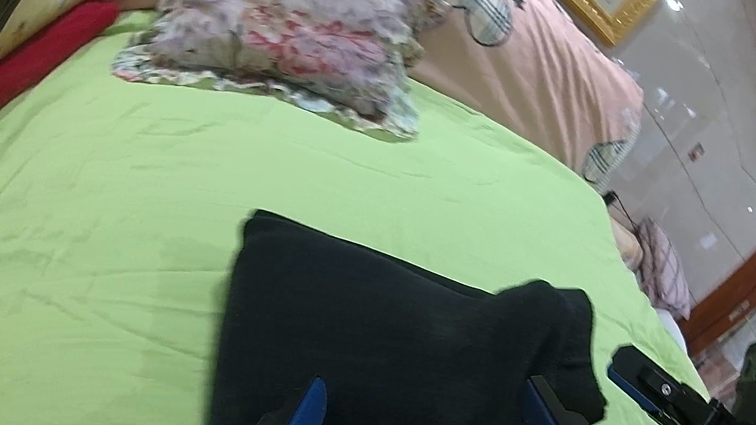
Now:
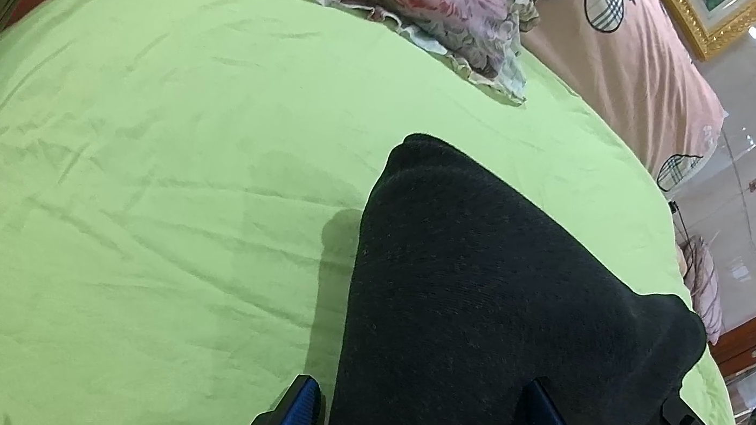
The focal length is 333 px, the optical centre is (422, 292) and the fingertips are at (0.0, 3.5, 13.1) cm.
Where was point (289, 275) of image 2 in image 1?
[192, 324]
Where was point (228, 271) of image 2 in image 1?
[148, 326]
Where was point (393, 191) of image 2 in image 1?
[237, 259]
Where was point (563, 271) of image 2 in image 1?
[386, 294]
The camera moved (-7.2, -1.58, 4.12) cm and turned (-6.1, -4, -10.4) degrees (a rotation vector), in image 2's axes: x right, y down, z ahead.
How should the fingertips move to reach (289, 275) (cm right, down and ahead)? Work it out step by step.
Match in image 1: (192, 324)
Lens distortion: too large to triangulate
Depth ≈ 13.6 cm
Right of the camera ≈ -5.8 cm
Down from the camera ≈ -0.7 cm
From the fingertips = (right, down, depth) - fingertips = (-5.8, -0.7, 13.6) - (0.0, 3.5, 13.1) = (-5.8, -4.2, 0.5) cm
Between the fingers? no
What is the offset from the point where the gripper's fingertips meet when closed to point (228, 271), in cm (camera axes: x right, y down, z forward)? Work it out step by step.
Match in image 1: (148, 326)
Lens distortion: too large to triangulate
Depth ≈ 12.0 cm
Right of the camera ≈ -8.0 cm
Down from the camera ≈ -0.9 cm
From the fingertips = (right, down, depth) - fingertips = (-8.0, -0.9, 12.0) - (0.0, 3.5, 13.1) = (-8.0, -4.4, -1.1) cm
Between the fingers? no
